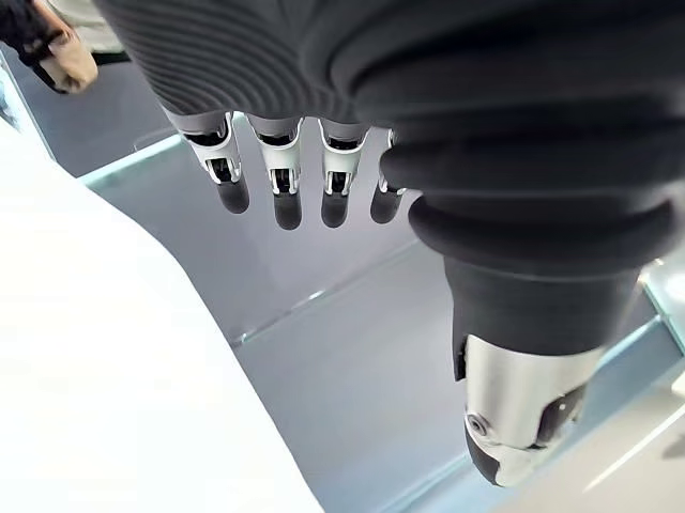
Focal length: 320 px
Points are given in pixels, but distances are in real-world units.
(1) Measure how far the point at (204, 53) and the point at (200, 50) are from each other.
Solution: About 0.1 centimeters.
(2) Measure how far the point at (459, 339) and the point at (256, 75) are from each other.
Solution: About 7.7 centimeters.
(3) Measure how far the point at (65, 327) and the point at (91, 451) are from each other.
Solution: About 5.9 centimeters.
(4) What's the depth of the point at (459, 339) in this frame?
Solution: About 8.1 centimeters.
